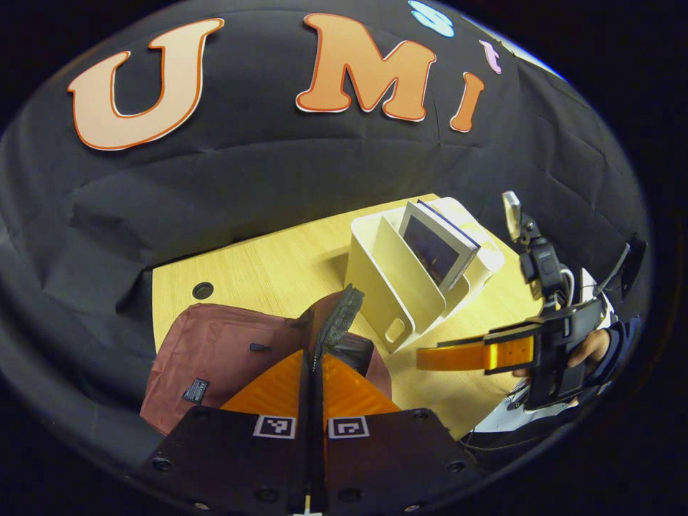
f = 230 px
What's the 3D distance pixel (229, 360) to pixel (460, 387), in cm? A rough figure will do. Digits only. 47
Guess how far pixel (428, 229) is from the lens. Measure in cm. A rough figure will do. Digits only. 40
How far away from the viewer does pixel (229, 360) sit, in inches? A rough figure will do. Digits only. 11
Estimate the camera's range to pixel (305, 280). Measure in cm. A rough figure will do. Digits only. 56
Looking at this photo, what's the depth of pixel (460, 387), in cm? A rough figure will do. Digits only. 38
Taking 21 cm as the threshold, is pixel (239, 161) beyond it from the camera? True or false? True.
